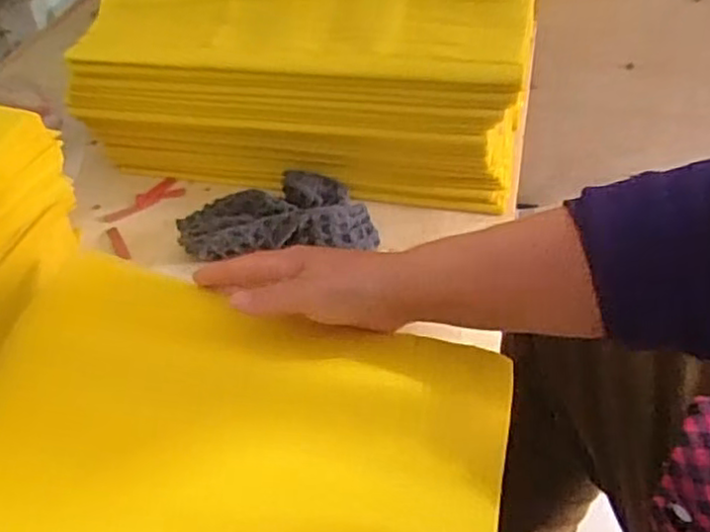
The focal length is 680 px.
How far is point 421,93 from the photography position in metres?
0.52

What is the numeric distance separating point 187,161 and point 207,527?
36.9cm

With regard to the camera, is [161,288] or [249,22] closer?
[161,288]

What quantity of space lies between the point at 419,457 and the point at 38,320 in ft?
0.91

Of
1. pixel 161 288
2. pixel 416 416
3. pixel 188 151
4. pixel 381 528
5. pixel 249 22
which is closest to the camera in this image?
pixel 381 528

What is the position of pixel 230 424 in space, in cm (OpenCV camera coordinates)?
(-7.8, 9.7, 40.5)

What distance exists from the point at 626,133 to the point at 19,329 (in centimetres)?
84.4

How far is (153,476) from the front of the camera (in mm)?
378

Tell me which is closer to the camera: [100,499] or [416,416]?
[100,499]

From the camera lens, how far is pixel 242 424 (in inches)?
15.95

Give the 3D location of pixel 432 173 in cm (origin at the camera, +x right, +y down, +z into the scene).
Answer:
(6.1, -7.9, 60.0)

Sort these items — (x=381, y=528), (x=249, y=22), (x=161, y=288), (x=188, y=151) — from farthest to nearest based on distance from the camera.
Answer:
1. (x=188, y=151)
2. (x=249, y=22)
3. (x=161, y=288)
4. (x=381, y=528)

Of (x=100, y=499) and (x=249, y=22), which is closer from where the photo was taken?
(x=100, y=499)

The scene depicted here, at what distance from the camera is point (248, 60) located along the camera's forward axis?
1.729 ft

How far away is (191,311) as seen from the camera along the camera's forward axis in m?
0.47

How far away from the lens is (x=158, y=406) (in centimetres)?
41.2

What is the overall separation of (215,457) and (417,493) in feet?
0.38

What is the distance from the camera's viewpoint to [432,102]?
0.53 meters

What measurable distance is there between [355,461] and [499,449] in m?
0.08

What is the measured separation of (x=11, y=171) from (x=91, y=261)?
9.2cm

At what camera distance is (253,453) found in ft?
1.28

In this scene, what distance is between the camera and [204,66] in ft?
1.74

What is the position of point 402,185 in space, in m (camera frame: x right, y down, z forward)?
(0.037, -0.070, 0.608)
